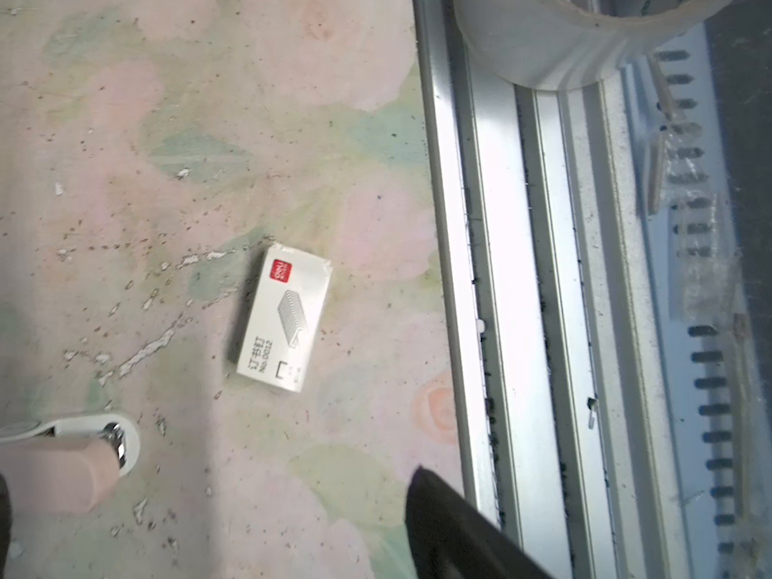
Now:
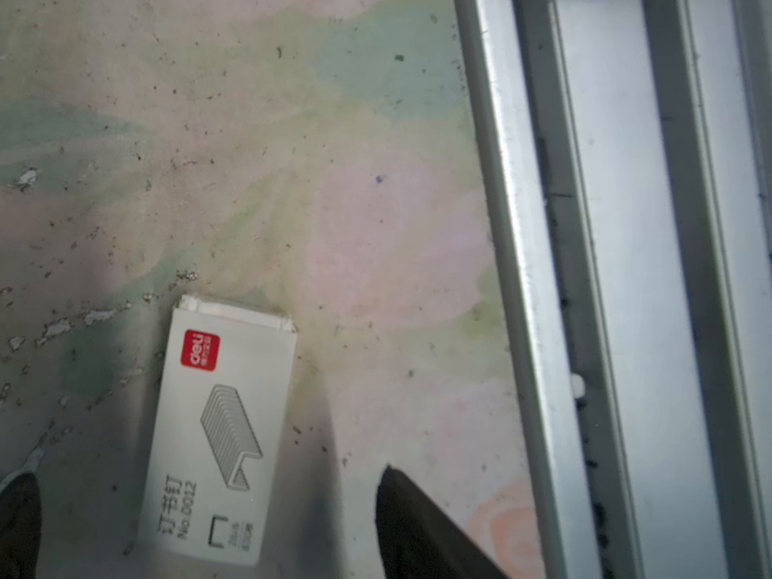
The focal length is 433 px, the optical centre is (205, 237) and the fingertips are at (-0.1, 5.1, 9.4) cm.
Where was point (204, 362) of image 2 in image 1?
[282, 277]
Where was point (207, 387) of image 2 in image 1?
[282, 291]
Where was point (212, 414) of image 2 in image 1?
[284, 305]
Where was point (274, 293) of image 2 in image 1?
[317, 252]
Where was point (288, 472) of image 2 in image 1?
[317, 353]
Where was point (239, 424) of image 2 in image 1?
[298, 312]
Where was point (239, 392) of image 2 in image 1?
[299, 295]
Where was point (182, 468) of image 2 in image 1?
[265, 333]
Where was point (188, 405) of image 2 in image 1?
[271, 300]
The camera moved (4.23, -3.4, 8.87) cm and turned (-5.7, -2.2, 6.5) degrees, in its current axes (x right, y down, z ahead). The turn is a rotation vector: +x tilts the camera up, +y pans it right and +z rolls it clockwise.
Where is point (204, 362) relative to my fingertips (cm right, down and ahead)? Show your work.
Same point in image 1: (282, 277)
Lens distortion: small
Corrected for the turn = (282, 277) rotated by (5.7, 2.2, -6.5) degrees = (301, 224)
Shift in y = 224 − 362 = -138 px
Pixels from centre = 224 − 237 = -13 px
Depth = (focal length × move down − pixels from centre × move ahead) / shift = (433 × (-3.4) − (-13) × 8.87) / (-138) = (-1472.2 − (-115.31)) / (-138) = -1356.89 / (-138) = 9.8 cm
Right of the camera ≈ 0.0 cm
Down from the camera ≈ 2.6 cm
Offset = (right, down, depth) − fingertips = (0.0, 2.6, 9.8) − (-0.1, 5.1, 9.4) = (0.1, -2.5, 0.4) cm
Would closing now pinch that exact spot? no
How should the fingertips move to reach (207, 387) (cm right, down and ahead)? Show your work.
Same point in image 1: (282, 291)
Lens distortion: small
Corrected for the turn = (282, 291) rotated by (5.7, 2.2, -6.5) degrees = (302, 238)
Shift in y = 238 − 387 = -149 px
Pixels from centre = 238 − 237 = 1 px
Depth = (focal length × move down − pixels from centre × move ahead) / shift = (433 × (-3.4) − 1 × 8.87) / (-149) = (-1472.2 − 8.87) / (-149) = -1481.07 / (-149) = 9.9 cm
Right of the camera ≈ 0.1 cm
Down from the camera ≈ 3.2 cm
Offset = (right, down, depth) − fingertips = (0.1, 3.2, 9.9) − (-0.1, 5.1, 9.4) = (0.2, -1.9, 0.5) cm
Would closing now pinch that exact spot? maybe
